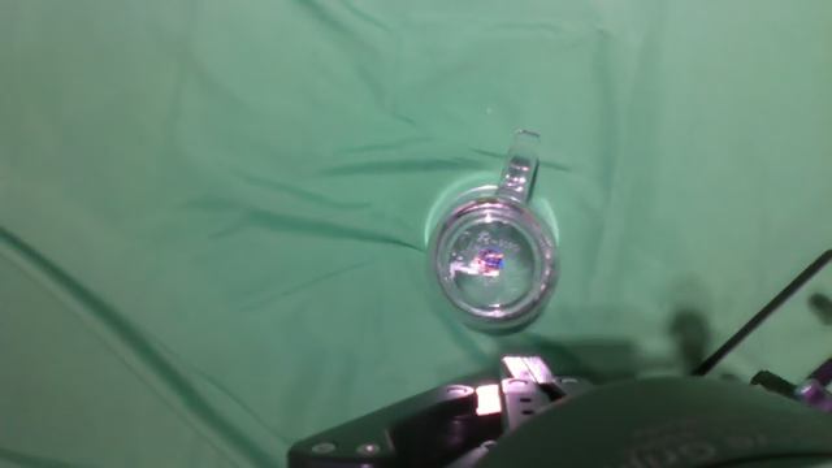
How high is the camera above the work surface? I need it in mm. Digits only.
440

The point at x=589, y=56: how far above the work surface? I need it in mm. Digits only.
0

